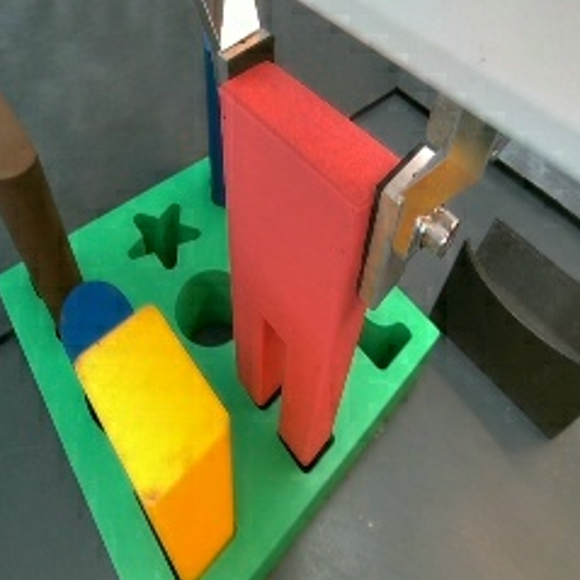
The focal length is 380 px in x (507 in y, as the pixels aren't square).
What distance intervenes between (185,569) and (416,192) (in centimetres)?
15.2

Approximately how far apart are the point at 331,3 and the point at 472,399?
0.972ft

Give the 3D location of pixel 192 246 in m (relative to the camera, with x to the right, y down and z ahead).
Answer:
(-0.076, -0.026, 0.297)

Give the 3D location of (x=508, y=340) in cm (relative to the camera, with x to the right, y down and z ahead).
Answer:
(17.1, 3.0, 29.9)

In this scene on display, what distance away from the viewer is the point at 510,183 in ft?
1.548

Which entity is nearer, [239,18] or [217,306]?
[239,18]

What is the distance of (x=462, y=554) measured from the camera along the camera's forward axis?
0.255 metres

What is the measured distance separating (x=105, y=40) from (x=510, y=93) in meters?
0.358

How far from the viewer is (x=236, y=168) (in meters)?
0.145

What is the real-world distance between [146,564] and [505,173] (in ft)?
1.637

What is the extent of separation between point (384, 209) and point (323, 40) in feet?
1.360

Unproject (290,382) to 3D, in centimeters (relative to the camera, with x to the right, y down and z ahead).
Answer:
(0.0, 3.4, 18.6)

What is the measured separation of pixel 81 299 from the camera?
202mm

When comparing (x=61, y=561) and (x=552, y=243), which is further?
(x=552, y=243)

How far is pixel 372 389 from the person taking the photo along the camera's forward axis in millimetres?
252

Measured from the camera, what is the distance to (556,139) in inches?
2.47

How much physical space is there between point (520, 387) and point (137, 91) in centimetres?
38.1

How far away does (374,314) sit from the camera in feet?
0.930

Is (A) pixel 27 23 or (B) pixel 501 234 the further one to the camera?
(B) pixel 501 234

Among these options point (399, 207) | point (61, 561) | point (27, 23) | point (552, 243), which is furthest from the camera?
point (552, 243)

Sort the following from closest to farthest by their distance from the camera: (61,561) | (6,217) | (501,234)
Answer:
(6,217) < (61,561) < (501,234)

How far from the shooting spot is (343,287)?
0.414 feet

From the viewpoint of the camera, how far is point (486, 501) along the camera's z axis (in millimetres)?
275
